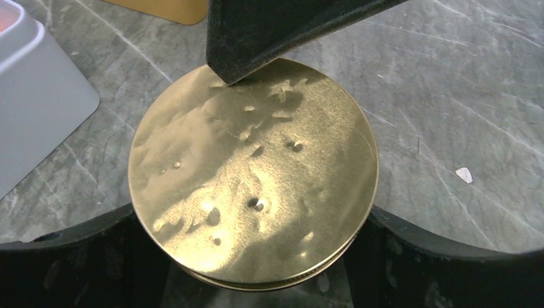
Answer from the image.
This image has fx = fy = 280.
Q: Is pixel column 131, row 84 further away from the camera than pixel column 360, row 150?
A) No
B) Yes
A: B) Yes
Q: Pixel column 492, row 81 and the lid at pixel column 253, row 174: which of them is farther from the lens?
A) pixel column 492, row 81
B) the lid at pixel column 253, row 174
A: A) pixel column 492, row 81
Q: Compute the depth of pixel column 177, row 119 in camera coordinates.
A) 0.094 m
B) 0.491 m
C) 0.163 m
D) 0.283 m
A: A) 0.094 m
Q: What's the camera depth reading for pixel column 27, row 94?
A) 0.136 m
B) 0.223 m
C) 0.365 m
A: A) 0.136 m
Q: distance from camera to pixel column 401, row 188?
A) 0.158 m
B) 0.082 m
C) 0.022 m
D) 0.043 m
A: A) 0.158 m
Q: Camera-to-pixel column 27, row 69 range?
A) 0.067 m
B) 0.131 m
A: B) 0.131 m
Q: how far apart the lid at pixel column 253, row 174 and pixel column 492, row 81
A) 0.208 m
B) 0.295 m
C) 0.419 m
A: A) 0.208 m
